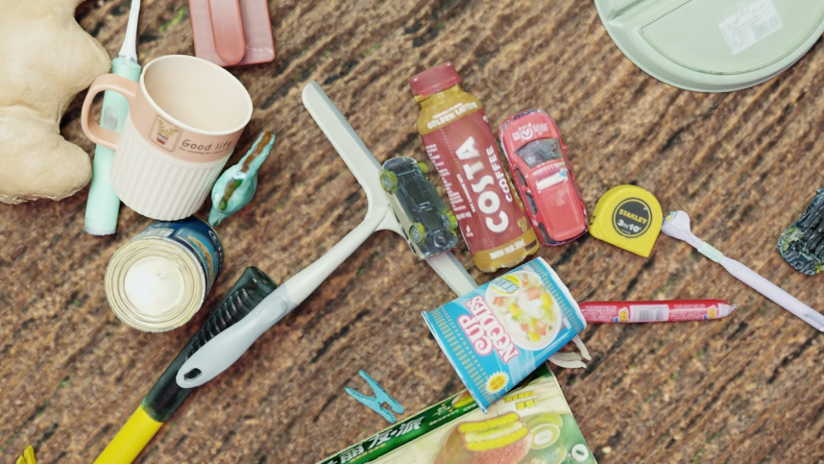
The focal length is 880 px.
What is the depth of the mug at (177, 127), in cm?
67.8
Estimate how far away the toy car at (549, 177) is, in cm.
75.1
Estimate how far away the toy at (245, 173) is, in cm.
70.8
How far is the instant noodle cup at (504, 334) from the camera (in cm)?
72.4
